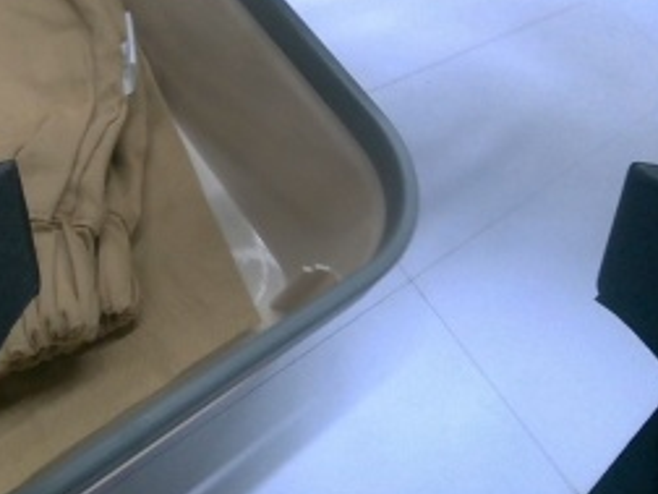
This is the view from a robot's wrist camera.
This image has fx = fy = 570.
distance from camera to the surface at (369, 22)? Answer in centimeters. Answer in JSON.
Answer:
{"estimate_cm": 32.4}
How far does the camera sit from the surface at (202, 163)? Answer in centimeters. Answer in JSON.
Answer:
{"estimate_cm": 23.3}
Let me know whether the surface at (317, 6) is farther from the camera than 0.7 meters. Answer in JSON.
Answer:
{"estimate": false}
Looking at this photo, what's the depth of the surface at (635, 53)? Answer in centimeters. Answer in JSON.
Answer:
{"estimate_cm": 40.8}
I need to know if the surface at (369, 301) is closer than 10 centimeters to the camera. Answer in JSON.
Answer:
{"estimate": false}
